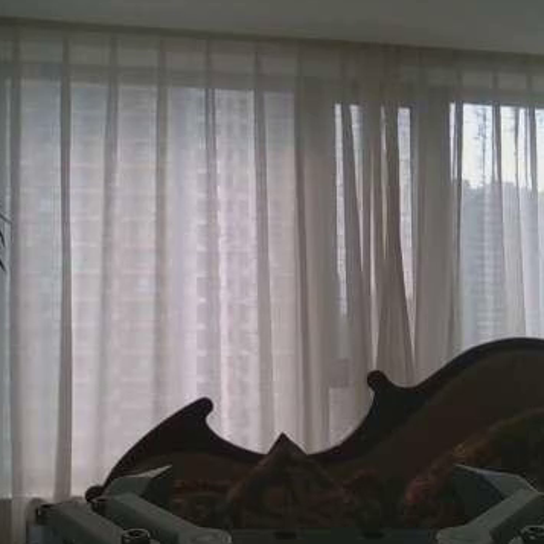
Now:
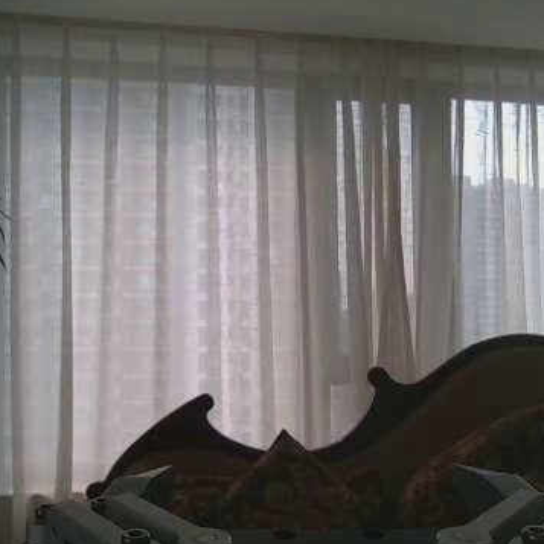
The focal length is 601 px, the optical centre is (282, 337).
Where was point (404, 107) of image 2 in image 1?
[403, 111]
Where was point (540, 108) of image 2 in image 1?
[538, 113]
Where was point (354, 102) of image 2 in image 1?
[353, 106]
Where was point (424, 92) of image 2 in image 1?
[423, 96]
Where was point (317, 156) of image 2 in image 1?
[316, 159]
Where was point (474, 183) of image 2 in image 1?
[473, 187]
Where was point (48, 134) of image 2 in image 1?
[47, 138]
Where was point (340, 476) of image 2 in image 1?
[339, 479]
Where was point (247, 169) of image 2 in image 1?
[246, 173]
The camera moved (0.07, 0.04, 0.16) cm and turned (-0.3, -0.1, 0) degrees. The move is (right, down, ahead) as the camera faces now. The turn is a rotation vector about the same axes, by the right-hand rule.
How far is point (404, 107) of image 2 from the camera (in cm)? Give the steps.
Same point in image 1: (403, 111)
Lens distortion: small
Without the rotation = (403, 111) rotated by (0.3, 0.1, 0) degrees = (404, 107)
Parallax in x = 404 − 404 = 0 px, too small to triangulate
Depth ≈ 258.0 cm
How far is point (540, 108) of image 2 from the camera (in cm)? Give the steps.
Same point in image 1: (538, 113)
Lens distortion: small
Without the rotation = (538, 113) rotated by (0.3, 0.1, 0) degrees = (540, 109)
Parallax in y = 109 − 108 = 1 px, too small to triangulate
Depth ≈ 266.7 cm
